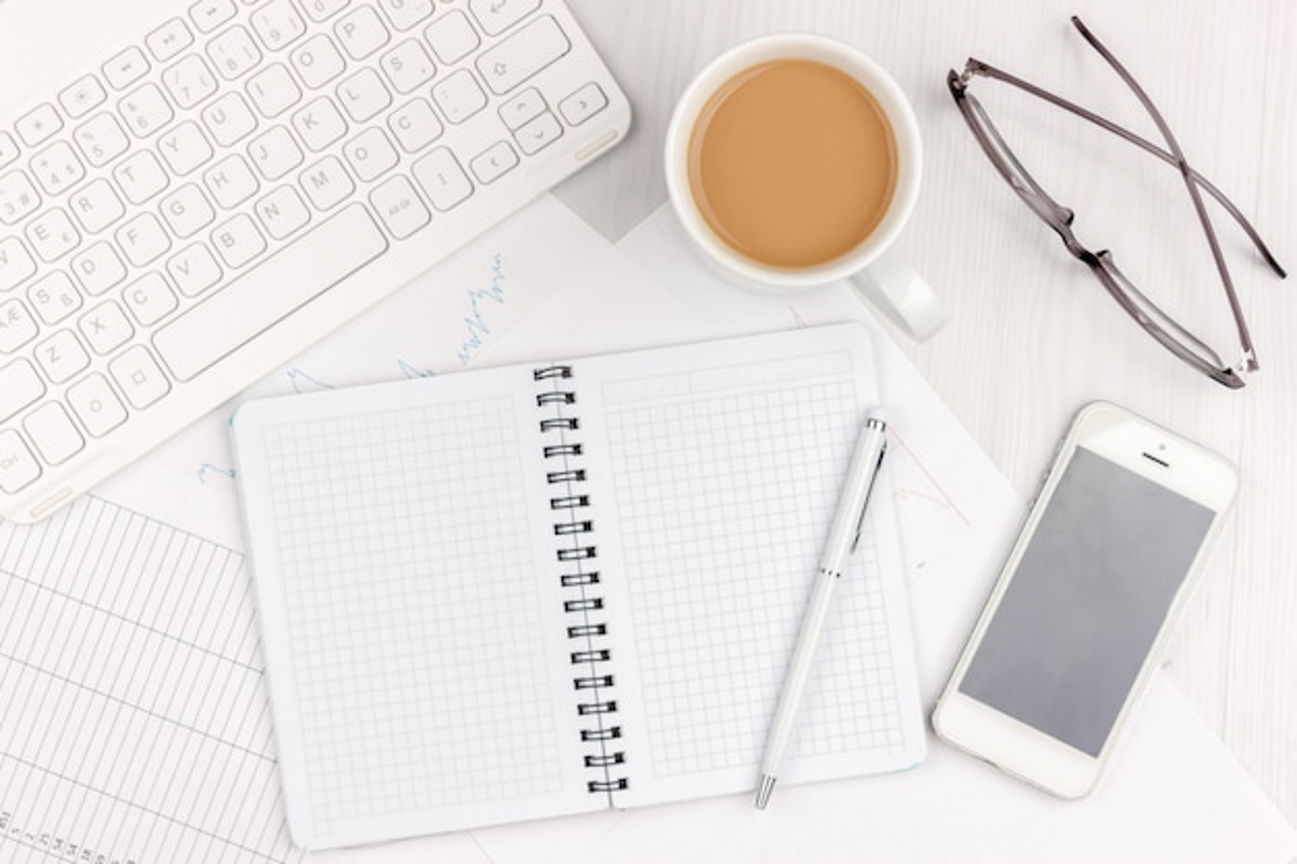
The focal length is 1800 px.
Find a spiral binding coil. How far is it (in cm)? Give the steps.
Location: (579, 581)
Edges: (550, 369), (608, 792)
Size in the image = √((608 - 550)² + (792 - 369)²) = 427 px
Real size ≈ 14.1 cm
Distance from the camera = focal length · real size / size in the image = 1800 · 14.1 / 427 = 59.4 cm
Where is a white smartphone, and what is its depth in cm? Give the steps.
Location: (1086, 601)
Edges: (1003, 767), (1169, 432)
Size in the image = √((1169 - 1003)² + (767 - 432)²) = 374 px
Real size ≈ 12.4 cm
Distance from the camera = focal length · real size / size in the image = 1800 · 12.4 / 374 = 59.7 cm
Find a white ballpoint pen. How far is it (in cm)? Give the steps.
Location: (823, 595)
Edges: (757, 807), (877, 413)
Size in the image = √((877 - 757)² + (807 - 413)²) = 412 px
Real size ≈ 13.5 cm
Distance from the camera = focal length · real size / size in the image = 1800 · 13.5 / 412 = 59.0 cm
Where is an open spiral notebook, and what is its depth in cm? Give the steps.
Location: (570, 587)
Edges: (266, 630), (894, 537)
Size in the image = √((894 - 266)² + (630 - 537)²) = 635 px
Real size ≈ 21.0 cm
Distance from the camera = focal length · real size / size in the image = 1800 · 21.0 / 635 = 59.5 cm
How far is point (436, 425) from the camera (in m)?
0.598
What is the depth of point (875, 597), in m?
0.599
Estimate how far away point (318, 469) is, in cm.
59.7
